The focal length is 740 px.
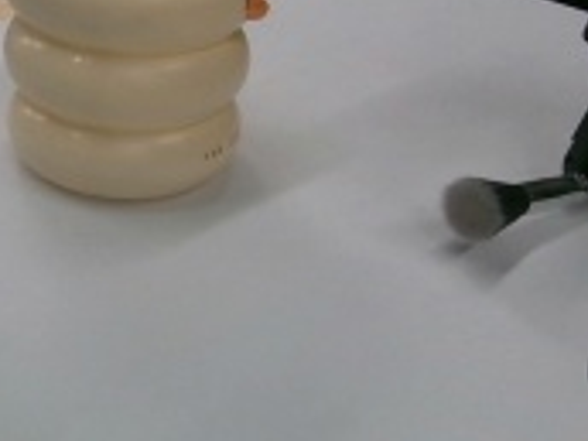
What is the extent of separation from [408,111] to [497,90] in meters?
0.071

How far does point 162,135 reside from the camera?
0.286 m

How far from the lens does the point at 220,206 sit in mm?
311

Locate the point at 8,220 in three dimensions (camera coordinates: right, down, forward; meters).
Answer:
(-0.112, 0.000, 0.279)

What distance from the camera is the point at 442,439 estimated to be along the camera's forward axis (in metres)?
0.230

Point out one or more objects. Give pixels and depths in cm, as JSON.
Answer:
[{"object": "brush", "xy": [473, 203], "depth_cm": 30.2}, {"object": "holder", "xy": [124, 59], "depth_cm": 26.5}]

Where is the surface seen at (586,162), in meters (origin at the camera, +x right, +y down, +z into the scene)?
(0.125, -0.026, 0.350)

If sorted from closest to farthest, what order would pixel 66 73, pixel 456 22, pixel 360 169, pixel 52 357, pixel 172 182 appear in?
pixel 52 357, pixel 66 73, pixel 172 182, pixel 360 169, pixel 456 22

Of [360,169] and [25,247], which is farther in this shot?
[360,169]

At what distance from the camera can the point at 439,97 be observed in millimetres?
439

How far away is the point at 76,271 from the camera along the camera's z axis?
261mm

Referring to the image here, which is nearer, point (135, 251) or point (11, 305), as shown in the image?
point (11, 305)

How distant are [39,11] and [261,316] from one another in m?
0.136

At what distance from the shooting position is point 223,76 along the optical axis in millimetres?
290

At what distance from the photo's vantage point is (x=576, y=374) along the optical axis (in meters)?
0.263

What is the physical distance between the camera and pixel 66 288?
25.3cm

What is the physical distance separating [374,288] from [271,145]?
108mm

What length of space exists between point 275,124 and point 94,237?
13.3 cm
